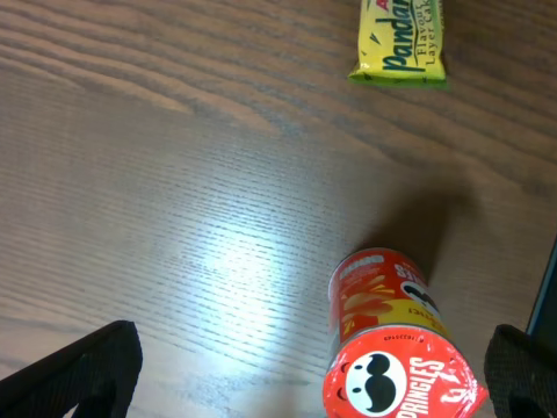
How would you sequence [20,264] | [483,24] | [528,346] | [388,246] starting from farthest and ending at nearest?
[20,264], [388,246], [483,24], [528,346]

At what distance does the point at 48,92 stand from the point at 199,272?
0.517 ft

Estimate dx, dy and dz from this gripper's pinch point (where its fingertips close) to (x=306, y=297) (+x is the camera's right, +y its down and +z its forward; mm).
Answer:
(14, 31, 179)

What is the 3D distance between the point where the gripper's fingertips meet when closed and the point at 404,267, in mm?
152

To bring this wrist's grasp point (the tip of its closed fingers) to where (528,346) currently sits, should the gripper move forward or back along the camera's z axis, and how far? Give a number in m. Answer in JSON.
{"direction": "back", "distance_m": 0.020}

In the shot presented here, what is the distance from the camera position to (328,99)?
0.774ft

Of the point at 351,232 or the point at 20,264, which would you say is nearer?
the point at 351,232

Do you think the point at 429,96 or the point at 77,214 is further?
the point at 77,214

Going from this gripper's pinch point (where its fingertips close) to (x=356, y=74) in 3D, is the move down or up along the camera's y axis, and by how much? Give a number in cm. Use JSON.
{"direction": "up", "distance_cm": 11.2}

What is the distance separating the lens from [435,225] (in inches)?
9.69

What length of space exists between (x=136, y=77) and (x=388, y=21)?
160 millimetres

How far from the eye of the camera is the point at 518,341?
0.255ft

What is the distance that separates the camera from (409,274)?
0.727 feet

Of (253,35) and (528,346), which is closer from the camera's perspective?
(528,346)

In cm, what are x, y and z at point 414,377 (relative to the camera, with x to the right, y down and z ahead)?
(6.3, 7.8, 16.9)

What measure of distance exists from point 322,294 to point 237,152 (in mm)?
117

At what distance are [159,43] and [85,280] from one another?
0.183 metres

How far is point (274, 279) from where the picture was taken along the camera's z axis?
274 millimetres

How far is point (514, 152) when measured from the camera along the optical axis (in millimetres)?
226

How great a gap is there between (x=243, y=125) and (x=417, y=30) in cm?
11.8

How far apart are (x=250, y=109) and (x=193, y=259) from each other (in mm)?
115

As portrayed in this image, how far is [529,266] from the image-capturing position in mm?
243

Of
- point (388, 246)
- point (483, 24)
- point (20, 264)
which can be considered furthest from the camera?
point (20, 264)

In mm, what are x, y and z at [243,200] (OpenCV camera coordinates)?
(-24, -6, 262)

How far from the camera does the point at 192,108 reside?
25.1cm

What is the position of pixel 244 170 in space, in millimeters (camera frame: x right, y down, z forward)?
(-22, -26, 256)

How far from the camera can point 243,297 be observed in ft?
0.925
